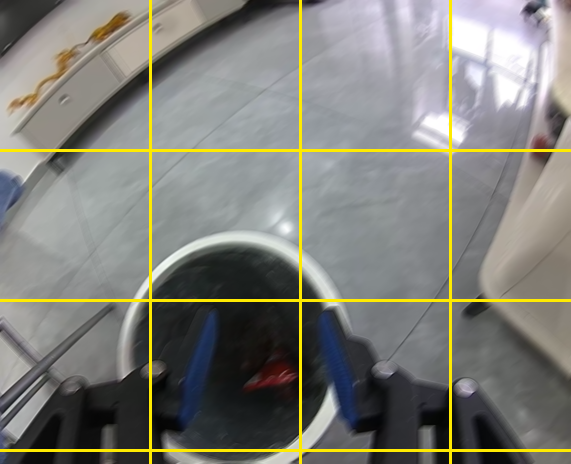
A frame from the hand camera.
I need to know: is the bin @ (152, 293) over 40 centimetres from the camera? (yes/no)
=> No.
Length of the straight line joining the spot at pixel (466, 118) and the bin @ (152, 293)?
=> That's roughly 83.6 centimetres.
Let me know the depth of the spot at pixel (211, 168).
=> 76.5 centimetres or so.
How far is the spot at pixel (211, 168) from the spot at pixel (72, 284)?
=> About 59.2 centimetres, straight-line.
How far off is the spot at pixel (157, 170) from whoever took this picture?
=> Around 84.4 centimetres.
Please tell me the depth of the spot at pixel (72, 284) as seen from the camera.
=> The spot at pixel (72, 284) sits about 71.0 centimetres away.
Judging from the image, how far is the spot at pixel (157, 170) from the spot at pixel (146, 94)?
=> approx 76.8 centimetres
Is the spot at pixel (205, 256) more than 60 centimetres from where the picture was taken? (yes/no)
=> No.
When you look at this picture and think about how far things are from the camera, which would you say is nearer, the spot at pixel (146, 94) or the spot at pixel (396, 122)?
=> Looks like the spot at pixel (396, 122).
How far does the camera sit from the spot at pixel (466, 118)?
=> Maybe 62.6 centimetres.
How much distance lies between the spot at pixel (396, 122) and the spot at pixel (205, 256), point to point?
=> Best guess: 62.2 centimetres.
